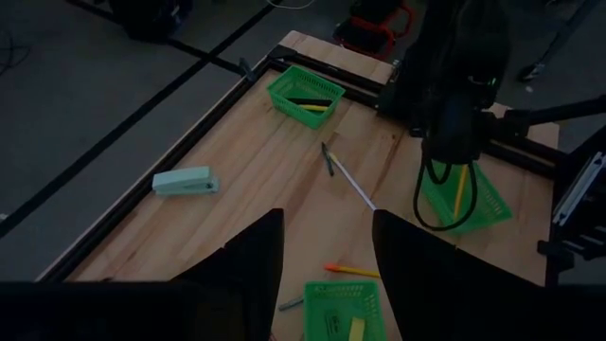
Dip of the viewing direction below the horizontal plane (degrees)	56
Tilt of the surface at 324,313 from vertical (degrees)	89
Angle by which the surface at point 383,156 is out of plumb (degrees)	90
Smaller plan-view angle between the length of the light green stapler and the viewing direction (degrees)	82
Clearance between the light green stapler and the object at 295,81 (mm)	221
